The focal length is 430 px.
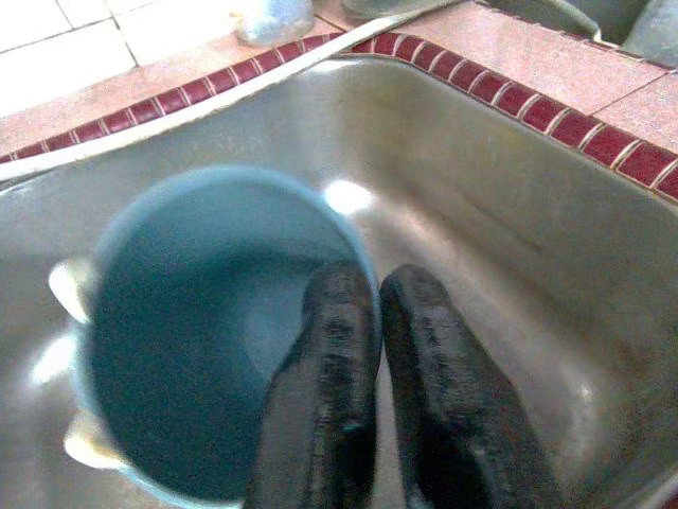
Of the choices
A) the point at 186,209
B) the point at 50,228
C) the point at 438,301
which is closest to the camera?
the point at 438,301

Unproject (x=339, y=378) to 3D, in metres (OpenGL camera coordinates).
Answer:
(0.000, -0.018, -0.061)

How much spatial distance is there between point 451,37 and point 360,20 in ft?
0.23

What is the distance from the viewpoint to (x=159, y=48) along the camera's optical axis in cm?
34.1

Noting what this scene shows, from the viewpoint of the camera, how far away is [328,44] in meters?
0.31

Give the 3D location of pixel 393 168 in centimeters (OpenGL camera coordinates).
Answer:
(4.5, 7.2, -36.6)

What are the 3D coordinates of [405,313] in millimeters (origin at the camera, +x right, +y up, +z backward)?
(12, -11, -78)

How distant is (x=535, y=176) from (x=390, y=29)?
0.16 metres

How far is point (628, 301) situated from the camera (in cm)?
22.7

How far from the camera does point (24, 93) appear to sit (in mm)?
315

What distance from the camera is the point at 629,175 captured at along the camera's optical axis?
7.88 inches

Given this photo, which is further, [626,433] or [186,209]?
[626,433]

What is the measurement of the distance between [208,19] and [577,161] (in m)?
0.29

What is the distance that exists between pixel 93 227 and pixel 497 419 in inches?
12.68

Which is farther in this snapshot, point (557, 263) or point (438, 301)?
point (557, 263)

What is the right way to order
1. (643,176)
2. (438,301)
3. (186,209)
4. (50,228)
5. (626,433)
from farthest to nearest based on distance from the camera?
(50,228), (626,433), (643,176), (186,209), (438,301)

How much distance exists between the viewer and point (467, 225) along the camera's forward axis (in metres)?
0.33

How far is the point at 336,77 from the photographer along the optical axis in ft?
1.06

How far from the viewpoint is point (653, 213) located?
19.6cm

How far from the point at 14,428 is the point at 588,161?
408 millimetres

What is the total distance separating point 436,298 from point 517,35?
0.911 feet

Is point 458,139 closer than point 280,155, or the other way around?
point 458,139

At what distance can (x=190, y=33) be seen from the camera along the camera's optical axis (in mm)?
345
